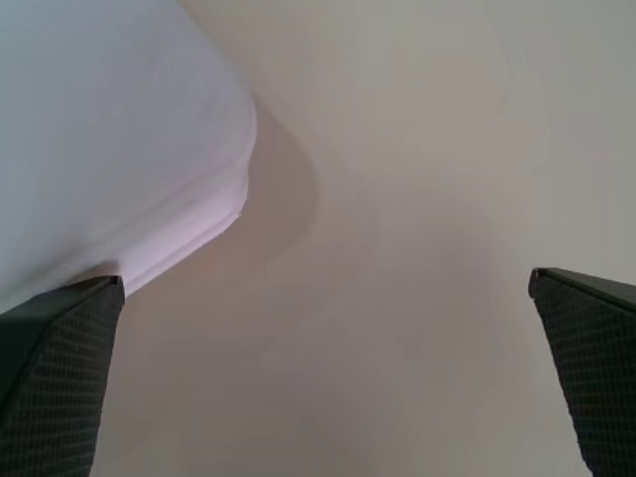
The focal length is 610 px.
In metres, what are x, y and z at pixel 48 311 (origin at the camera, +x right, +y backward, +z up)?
(-0.033, -0.073, -0.009)

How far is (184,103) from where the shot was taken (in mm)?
98

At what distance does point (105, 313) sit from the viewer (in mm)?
87

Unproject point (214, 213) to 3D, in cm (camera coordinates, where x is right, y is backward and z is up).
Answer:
(-1.7, -10.0, 0.4)

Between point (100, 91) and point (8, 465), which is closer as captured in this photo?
point (8, 465)

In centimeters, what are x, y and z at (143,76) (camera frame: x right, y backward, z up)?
(-2.8, -9.7, 2.6)

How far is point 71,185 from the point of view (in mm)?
87

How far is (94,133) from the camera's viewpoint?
91 millimetres

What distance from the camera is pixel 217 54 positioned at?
10.5cm

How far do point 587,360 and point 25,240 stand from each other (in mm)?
80

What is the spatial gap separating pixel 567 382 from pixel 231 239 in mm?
67

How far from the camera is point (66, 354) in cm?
7.3

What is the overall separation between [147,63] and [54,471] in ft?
0.208

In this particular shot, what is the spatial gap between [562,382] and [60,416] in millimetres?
74

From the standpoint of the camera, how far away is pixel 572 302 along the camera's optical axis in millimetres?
91

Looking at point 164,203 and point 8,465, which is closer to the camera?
point 8,465

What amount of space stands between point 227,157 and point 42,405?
0.160 feet

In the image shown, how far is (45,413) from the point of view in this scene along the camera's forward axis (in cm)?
6.6

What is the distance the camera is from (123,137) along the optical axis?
9.2cm
